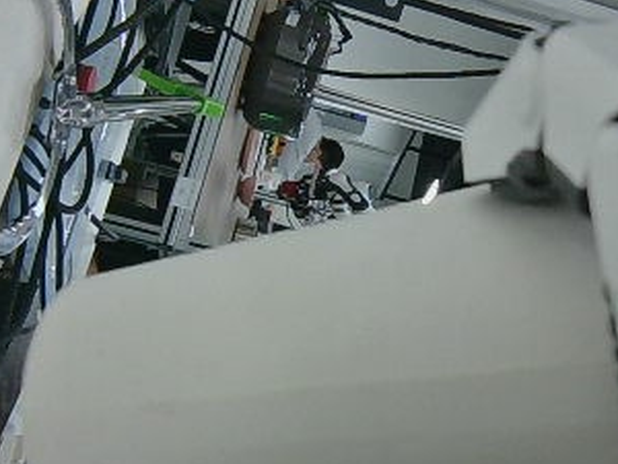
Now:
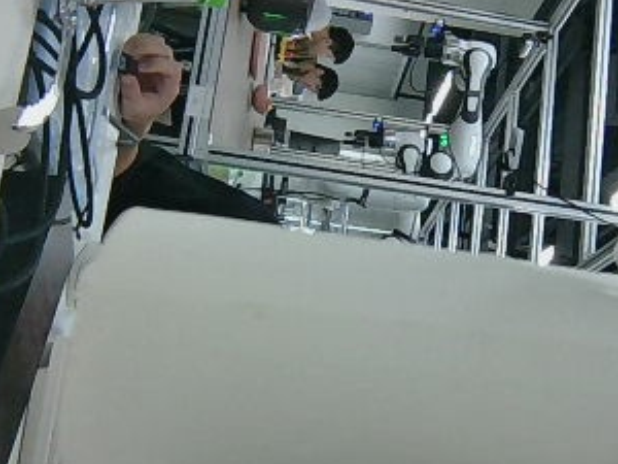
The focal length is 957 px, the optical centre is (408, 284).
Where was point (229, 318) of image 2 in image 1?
out of view
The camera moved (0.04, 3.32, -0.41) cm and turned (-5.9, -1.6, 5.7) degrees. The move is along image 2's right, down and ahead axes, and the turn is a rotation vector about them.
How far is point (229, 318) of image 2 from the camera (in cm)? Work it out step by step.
In image 1: out of view, so can't triangulate
Estimated depth ≈ 11.7 cm
